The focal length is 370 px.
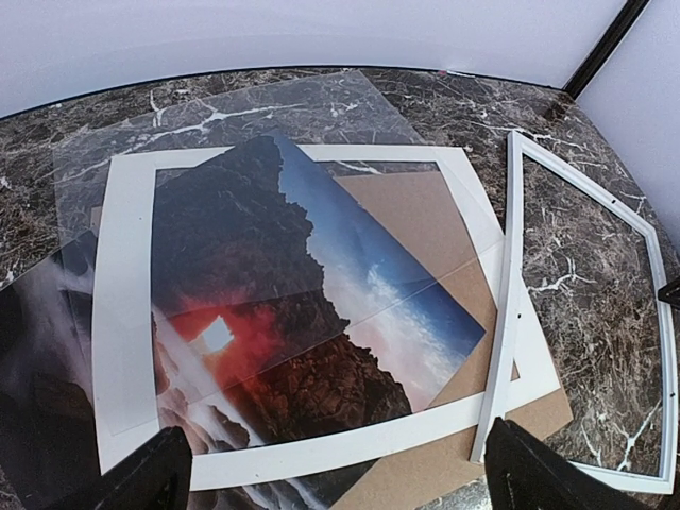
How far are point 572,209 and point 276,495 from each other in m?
0.494

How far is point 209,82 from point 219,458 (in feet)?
1.311

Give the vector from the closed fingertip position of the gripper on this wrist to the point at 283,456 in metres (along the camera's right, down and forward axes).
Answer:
(-0.036, 0.085, 0.134)

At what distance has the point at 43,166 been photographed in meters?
0.293

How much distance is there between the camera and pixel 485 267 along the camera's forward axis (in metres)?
0.344

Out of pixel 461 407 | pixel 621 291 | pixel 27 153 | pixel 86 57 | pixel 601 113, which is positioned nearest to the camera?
pixel 461 407

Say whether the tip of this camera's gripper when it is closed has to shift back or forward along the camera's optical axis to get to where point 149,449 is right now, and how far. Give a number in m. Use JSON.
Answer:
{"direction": "back", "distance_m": 0.018}

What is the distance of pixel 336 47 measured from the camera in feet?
1.521

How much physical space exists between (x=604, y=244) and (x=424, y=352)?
1.157 ft

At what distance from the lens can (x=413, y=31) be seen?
472 mm

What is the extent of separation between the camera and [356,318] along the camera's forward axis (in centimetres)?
29.0

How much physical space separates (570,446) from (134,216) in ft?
1.522

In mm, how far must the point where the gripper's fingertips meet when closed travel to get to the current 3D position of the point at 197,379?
181

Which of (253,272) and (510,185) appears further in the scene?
(510,185)

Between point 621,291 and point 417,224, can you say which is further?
point 621,291

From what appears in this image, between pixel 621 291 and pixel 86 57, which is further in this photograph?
pixel 621 291

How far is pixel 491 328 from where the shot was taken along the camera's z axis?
31.3 cm

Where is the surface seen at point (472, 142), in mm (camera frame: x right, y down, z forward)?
(187, -150, 443)

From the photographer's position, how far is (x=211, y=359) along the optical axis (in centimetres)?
25.0

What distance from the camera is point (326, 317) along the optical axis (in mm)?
285

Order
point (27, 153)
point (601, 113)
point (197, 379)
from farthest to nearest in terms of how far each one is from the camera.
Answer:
point (601, 113)
point (27, 153)
point (197, 379)

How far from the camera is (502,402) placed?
10.94 inches

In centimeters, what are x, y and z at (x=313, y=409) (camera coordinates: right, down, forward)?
(-1.2, 11.1, 24.9)

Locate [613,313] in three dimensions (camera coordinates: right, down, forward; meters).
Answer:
(0.358, 0.073, 0.362)

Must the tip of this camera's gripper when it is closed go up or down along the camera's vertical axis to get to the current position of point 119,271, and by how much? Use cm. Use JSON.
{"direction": "up", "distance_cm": 4.2}

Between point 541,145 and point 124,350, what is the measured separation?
1.977 feet

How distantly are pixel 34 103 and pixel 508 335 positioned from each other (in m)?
0.624
